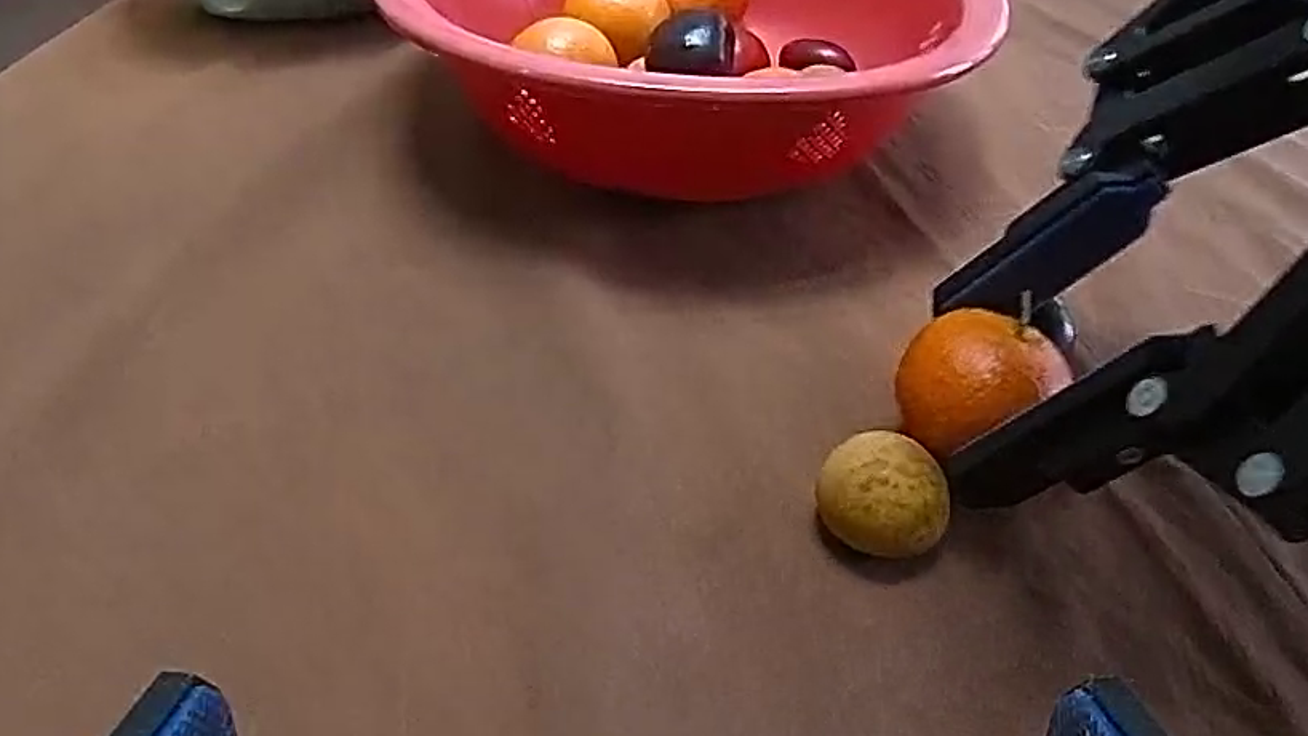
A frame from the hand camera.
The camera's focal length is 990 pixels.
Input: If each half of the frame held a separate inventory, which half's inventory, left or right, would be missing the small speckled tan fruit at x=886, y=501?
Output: left
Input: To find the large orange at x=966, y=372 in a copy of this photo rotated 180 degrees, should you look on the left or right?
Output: left
